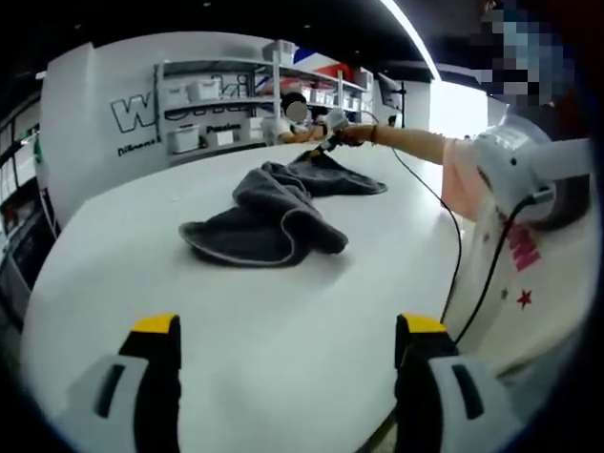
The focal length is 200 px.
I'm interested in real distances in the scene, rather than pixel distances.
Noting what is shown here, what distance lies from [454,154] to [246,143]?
239.0cm

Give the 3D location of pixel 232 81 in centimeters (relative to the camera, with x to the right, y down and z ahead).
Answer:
(-101.6, -214.9, 227.1)

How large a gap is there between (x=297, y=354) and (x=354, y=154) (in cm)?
108.0

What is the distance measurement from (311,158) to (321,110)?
269.9 cm

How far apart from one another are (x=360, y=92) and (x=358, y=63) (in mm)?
844

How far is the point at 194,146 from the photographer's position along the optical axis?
74.24 inches

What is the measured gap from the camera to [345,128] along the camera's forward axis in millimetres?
590

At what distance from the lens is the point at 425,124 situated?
415.9 centimetres

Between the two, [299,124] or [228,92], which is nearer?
[299,124]

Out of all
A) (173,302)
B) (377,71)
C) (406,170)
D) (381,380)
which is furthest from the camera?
(377,71)

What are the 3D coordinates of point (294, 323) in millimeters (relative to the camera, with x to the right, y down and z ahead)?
(-7, 94, 178)

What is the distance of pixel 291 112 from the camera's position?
5.061ft

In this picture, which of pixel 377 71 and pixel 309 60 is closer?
pixel 309 60

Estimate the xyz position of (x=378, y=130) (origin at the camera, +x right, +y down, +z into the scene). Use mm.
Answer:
(240, -300, 544)

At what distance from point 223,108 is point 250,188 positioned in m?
2.678

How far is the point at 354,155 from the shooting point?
1029mm

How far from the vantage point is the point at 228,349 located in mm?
148

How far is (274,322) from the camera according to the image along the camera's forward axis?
179mm

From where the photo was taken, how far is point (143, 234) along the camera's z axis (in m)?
0.312

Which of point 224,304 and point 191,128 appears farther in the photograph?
point 191,128

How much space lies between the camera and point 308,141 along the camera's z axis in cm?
152.4

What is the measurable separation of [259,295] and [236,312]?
0.033 metres

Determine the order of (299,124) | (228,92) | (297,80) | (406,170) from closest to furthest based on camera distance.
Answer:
(406,170)
(299,124)
(228,92)
(297,80)
